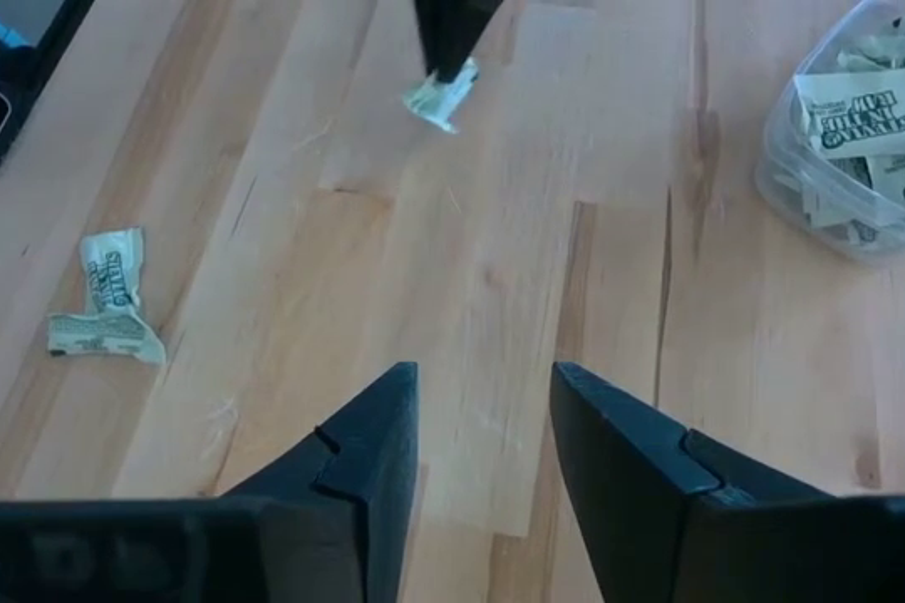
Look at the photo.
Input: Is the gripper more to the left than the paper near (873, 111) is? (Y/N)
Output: Y
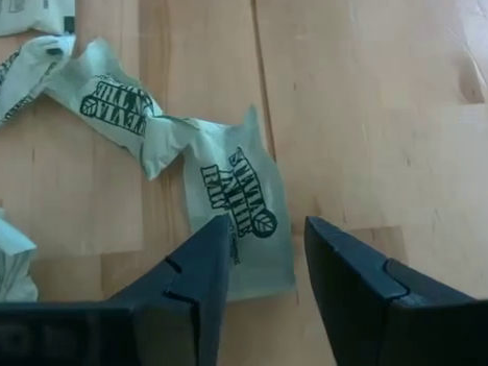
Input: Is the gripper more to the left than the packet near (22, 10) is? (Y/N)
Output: N
